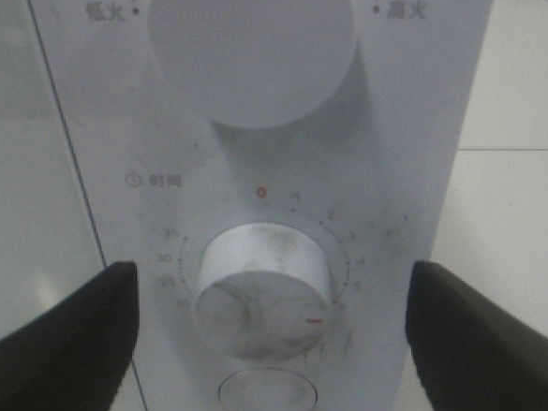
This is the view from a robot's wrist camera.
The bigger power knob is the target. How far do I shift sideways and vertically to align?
left 4 mm and up 65 mm
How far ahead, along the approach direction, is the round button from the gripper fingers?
approximately 27 mm
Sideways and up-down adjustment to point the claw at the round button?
left 2 mm and down 61 mm
